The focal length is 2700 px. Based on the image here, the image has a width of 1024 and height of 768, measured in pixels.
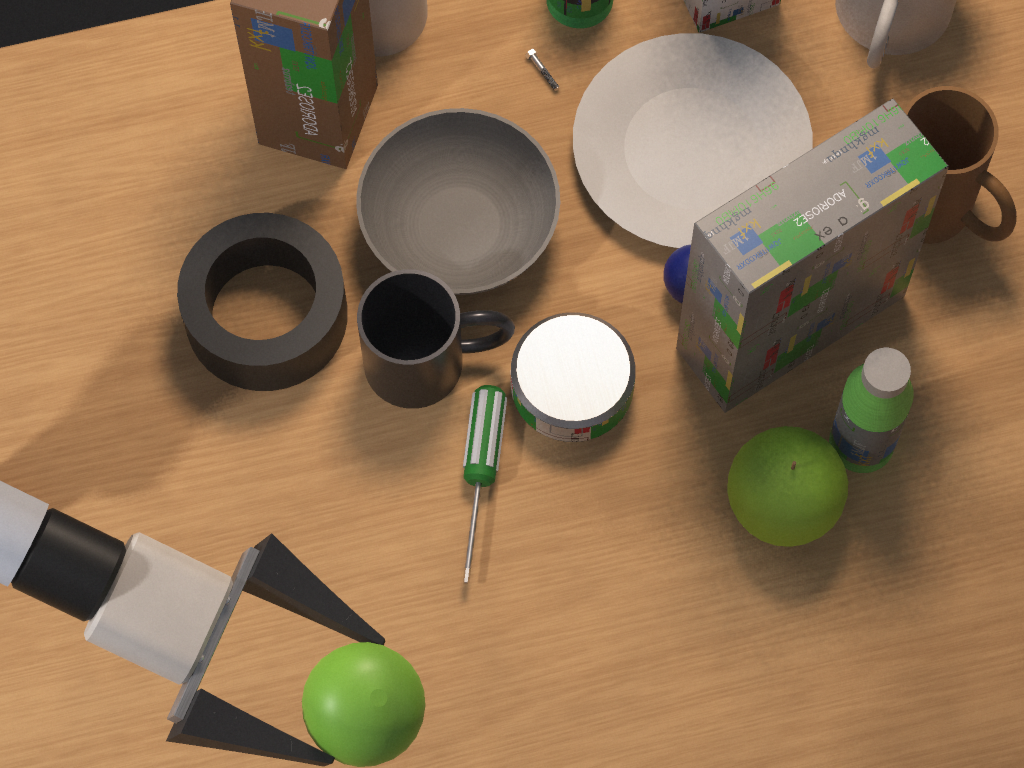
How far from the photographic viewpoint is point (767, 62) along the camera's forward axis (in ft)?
6.342

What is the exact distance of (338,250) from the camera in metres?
1.900

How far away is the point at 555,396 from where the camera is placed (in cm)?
182.2

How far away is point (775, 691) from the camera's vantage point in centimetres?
178.4

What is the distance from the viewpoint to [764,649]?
179.4cm

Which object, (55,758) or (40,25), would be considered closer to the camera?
(55,758)

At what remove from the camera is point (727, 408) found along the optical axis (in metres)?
1.848

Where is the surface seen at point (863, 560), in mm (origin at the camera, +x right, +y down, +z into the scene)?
(237, 119, 1816)

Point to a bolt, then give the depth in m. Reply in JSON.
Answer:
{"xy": [542, 68], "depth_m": 1.944}

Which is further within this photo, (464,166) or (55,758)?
(464,166)

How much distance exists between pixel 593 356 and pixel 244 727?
0.504m

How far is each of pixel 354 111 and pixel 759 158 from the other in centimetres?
29.0

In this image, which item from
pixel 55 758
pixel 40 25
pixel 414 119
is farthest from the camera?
pixel 40 25

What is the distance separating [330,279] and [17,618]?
1.017 ft

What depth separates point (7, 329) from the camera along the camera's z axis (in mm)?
1879

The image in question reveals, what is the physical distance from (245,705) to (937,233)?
0.579m

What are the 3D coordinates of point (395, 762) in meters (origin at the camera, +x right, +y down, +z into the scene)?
(-0.076, 0.248, 1.767)

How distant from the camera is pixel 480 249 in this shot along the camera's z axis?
1.895 meters
